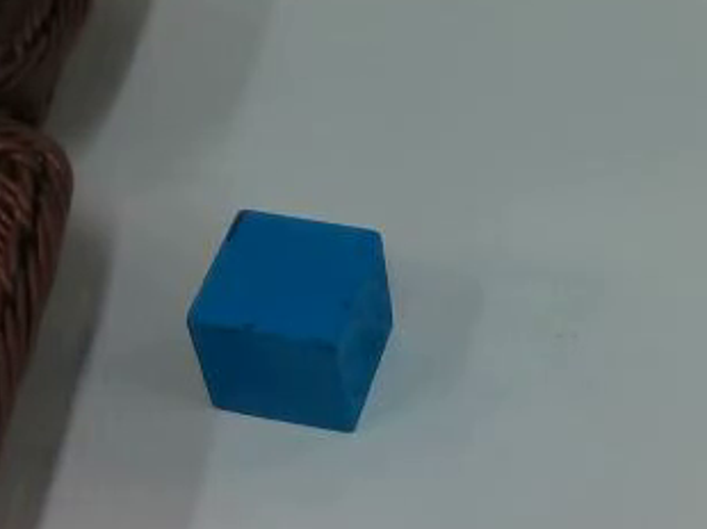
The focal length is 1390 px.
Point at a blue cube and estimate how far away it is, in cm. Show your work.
Position in the image: (290, 318)
Endpoints: (272, 419), (307, 221)
Size in the image = √((307 - 272)² + (419 - 221)²) = 201 px
True size ≈ 6.8 cm
Distance = focal length × true size / size in the image = 1390 × 6.8 / 201 = 47.0 cm
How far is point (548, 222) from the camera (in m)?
0.528
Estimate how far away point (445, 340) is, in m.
0.491
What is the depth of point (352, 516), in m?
0.446
